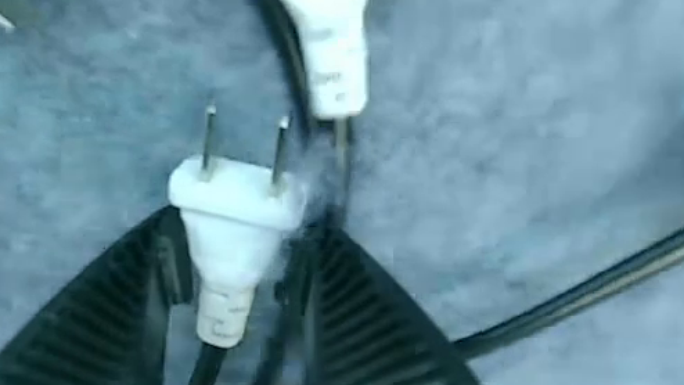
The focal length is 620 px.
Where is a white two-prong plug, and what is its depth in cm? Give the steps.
Location: (240, 207)
Opposite edges: (169, 191), (278, 248)
Size in pixels = sqrt((278 - 169)^2 + (248 - 191)^2) = 123 px
Actual size: about 2.2 cm
Distance = focal length * actual size / size in pixels = 620 * 2.2 / 123 = 11.1 cm
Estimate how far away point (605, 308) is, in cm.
12.9
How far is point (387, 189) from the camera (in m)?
0.12
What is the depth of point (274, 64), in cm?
11.1
